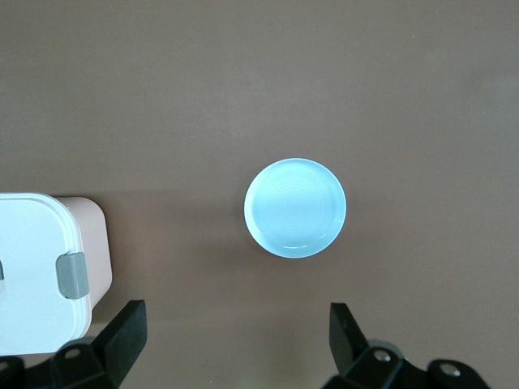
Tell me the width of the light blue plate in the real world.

18 cm

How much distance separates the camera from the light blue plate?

58 cm

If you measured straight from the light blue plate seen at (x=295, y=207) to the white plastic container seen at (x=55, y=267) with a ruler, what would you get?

39 cm

